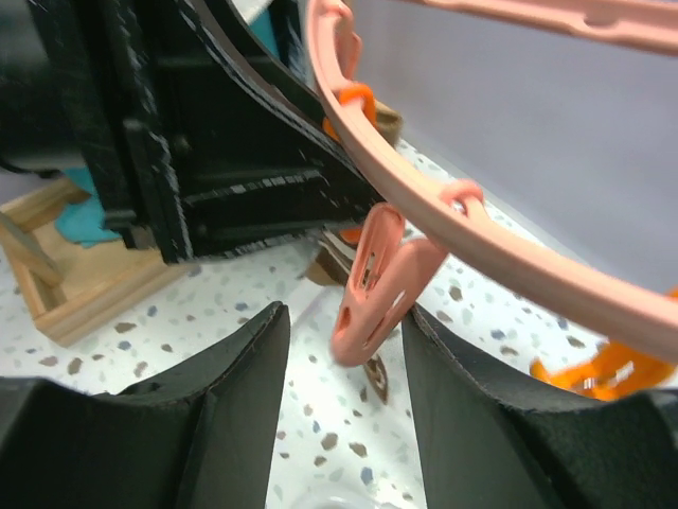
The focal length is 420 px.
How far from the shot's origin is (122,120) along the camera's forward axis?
117 mm

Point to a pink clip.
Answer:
(372, 278)

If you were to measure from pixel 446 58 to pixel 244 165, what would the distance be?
1.782 ft

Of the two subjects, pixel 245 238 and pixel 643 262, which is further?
pixel 643 262

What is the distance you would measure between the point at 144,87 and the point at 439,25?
1.861 feet

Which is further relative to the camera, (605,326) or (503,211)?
(503,211)

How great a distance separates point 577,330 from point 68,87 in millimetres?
534

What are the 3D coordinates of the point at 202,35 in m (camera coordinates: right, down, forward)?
(-0.038, -0.059, 0.109)

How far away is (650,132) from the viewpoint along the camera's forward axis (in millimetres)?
423

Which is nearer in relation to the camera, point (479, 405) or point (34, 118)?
point (479, 405)

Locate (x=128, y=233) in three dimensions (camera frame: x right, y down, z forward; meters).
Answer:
(-0.071, -0.009, 0.135)

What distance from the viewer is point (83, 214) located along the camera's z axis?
0.59 meters

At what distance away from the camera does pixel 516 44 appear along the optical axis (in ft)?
1.61

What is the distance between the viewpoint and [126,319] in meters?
0.52

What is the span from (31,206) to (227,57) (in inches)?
24.83

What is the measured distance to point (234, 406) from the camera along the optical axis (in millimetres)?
80

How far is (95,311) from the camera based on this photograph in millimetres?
497

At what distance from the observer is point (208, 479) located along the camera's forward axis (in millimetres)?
67
